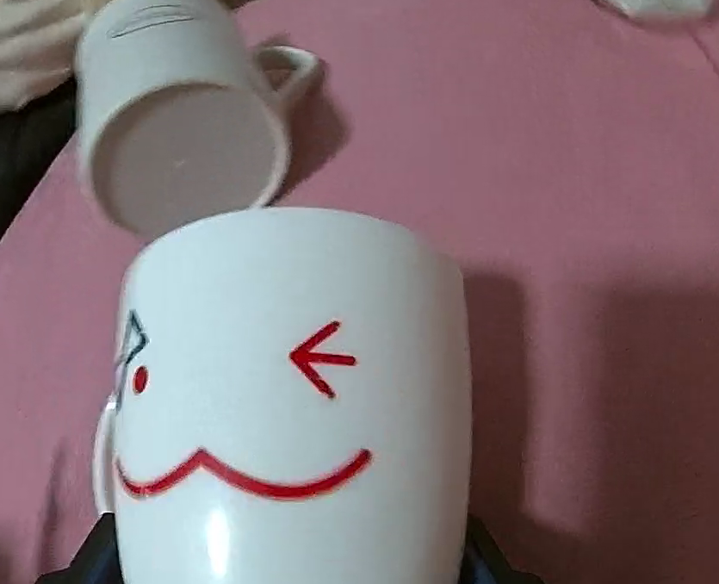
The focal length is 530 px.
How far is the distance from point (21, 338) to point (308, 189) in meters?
0.17

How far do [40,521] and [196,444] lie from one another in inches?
5.53

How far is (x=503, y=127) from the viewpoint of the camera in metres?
0.18

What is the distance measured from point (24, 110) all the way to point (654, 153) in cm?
39.5

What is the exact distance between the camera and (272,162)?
18.7 centimetres

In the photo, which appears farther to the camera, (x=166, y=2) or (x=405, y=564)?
(x=166, y=2)

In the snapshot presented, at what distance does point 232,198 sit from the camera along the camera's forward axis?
0.632 feet

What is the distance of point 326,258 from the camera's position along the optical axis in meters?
0.09

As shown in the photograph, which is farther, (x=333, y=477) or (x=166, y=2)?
(x=166, y=2)

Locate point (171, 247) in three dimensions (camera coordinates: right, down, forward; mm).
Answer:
(-35, -9, 97)

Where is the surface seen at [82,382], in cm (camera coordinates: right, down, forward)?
(-11.4, 3.5, 19.4)

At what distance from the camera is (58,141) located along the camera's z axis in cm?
33.9

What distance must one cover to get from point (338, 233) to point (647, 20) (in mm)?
216

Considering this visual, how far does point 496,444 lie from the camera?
13.2 cm

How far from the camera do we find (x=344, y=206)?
0.623 feet

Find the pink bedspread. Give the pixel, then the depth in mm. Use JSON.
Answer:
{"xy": [678, 319], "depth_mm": 130}

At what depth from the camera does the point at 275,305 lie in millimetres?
89
